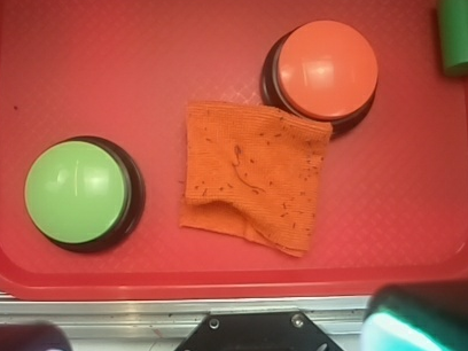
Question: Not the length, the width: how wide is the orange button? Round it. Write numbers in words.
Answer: seven centimetres

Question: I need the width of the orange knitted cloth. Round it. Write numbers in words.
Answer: ten centimetres

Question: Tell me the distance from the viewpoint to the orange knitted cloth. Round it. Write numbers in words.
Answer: twenty-seven centimetres

